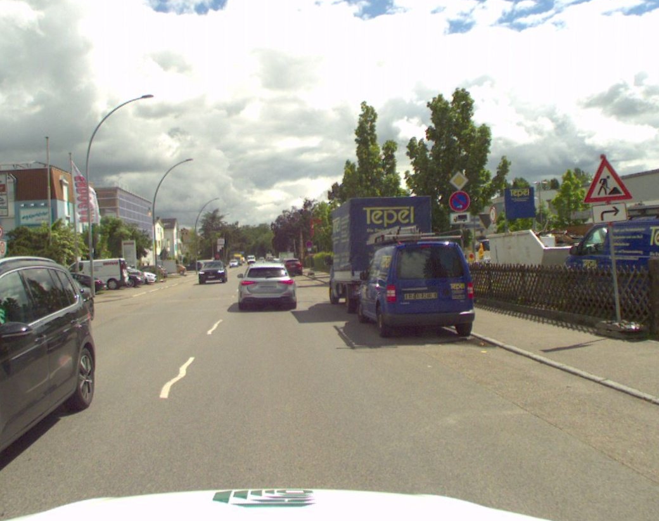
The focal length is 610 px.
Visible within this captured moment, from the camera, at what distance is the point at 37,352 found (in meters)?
4.86

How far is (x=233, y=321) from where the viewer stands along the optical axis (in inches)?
601

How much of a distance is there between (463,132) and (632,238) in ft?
62.5

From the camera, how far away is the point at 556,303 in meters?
13.8

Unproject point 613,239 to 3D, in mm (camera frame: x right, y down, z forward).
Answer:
(5543, -404, 13055)

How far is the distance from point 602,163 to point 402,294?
3899 millimetres

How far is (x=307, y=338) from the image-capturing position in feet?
39.6

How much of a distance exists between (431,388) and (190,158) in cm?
4524

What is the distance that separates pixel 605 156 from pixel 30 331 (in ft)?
31.5

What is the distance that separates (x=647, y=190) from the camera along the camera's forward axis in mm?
70995

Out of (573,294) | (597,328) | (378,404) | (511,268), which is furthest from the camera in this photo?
(511,268)

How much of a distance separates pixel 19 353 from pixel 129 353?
5.76m

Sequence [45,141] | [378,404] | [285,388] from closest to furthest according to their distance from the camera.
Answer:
1. [378,404]
2. [285,388]
3. [45,141]

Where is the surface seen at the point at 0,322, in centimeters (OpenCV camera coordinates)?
(-260, 48, 456)

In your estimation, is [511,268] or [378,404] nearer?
[378,404]

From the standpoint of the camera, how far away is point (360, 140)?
37.3 meters

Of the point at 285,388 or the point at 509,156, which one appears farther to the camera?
the point at 509,156

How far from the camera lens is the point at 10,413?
429cm

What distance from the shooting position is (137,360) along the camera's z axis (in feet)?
30.8

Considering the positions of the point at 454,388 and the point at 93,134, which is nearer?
the point at 454,388

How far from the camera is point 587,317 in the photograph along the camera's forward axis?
40.6 feet

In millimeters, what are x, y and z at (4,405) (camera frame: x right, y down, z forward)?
(-2395, 1057, 4254)

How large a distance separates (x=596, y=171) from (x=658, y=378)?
14.4ft
